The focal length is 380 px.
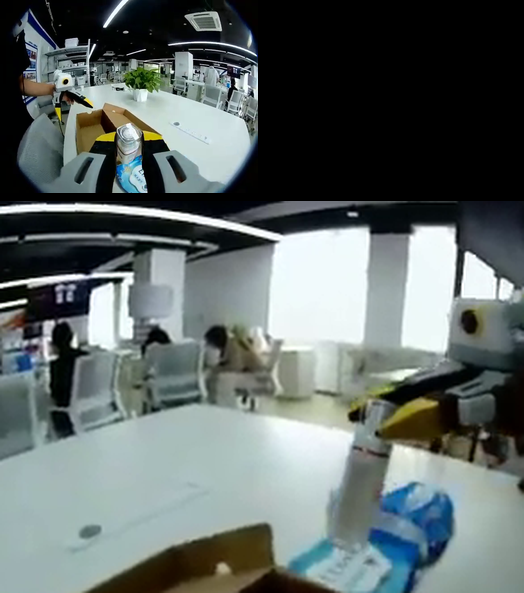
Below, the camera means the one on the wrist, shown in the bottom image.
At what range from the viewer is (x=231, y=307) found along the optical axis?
6.03 metres

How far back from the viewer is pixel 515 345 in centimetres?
25.9

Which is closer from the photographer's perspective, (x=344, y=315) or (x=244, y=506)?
(x=244, y=506)

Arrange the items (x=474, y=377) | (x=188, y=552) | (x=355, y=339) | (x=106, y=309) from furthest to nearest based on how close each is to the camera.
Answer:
(x=106, y=309) → (x=355, y=339) → (x=188, y=552) → (x=474, y=377)

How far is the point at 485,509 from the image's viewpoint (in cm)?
54.7

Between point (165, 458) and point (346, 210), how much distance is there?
4.62 meters

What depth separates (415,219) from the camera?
412.4 cm

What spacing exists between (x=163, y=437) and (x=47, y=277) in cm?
627.9

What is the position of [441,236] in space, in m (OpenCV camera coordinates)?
(2.045, -2.131, 4.030)

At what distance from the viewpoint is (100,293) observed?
6.28 meters

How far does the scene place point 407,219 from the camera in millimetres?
4197

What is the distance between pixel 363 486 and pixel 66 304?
3.32 metres

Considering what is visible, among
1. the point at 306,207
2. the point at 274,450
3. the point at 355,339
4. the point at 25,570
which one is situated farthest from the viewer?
the point at 355,339

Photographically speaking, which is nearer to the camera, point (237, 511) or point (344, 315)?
point (237, 511)

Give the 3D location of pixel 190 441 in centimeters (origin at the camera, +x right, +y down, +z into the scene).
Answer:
(-17.8, 10.5, 92.6)

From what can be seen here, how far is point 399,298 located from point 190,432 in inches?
165.18

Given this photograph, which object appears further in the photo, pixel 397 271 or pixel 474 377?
pixel 397 271

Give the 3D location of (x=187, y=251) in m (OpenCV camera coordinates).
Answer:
(-1.338, -2.546, 6.139)

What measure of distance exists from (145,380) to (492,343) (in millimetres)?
3287

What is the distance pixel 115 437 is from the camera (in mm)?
983

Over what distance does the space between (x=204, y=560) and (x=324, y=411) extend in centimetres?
412.9

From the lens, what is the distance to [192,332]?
655.8 centimetres

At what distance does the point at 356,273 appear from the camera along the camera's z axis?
482.7 centimetres
